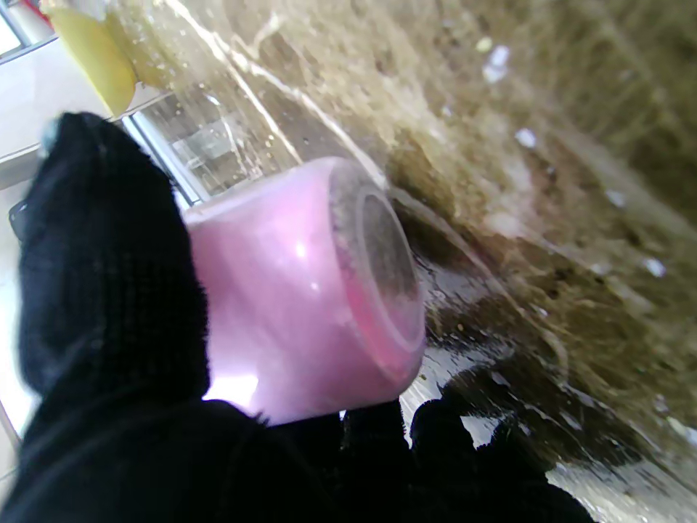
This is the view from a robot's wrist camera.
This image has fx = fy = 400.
1. between pixel (487, 235) and pixel (218, 109) which is further from camera
Pixel (218, 109)
2. Looking at this photo, is pixel (656, 442) farther from the camera than pixel (467, 303)? Reply YES or NO.
NO
3. Find the distance between pixel (332, 80) and the camera. Report lengths in millimeters.
101 mm
4. Depth of pixel (643, 471) from the viewer? Report lengths in millimeters.
85 mm
